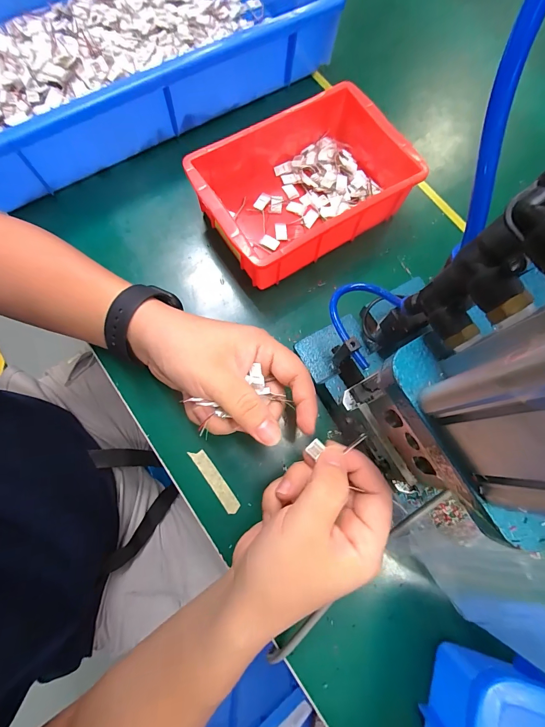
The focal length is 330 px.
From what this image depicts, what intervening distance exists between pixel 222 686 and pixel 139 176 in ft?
1.466

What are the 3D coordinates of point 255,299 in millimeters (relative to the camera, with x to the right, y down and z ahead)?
(-18, -65, 333)

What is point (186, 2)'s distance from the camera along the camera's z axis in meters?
0.383

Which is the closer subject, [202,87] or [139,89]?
[139,89]

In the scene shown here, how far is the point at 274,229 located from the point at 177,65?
0.161 meters

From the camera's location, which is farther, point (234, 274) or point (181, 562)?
point (181, 562)

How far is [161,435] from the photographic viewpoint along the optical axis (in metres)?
0.296

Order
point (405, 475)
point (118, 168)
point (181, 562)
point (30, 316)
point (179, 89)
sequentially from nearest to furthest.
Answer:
1. point (405, 475)
2. point (30, 316)
3. point (179, 89)
4. point (118, 168)
5. point (181, 562)

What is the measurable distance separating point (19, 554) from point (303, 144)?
46.4 cm

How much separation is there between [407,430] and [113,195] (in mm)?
363

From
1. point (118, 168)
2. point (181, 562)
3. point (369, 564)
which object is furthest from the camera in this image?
point (181, 562)

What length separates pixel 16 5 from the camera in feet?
1.219

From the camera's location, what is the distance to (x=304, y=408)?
241 millimetres

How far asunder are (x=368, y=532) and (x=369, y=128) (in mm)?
374

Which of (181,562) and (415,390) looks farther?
(181,562)

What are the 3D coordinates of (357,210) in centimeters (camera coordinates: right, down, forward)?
(7.5, -13.5, 29.1)

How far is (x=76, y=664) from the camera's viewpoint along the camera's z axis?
1.331ft

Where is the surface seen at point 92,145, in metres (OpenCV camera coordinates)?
(-0.174, -0.209, 0.318)

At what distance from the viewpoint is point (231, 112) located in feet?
1.244

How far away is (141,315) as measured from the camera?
24.7cm

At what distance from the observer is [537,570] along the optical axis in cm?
24.8

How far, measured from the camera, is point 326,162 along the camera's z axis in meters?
0.356

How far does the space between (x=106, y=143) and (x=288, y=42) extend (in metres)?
0.209
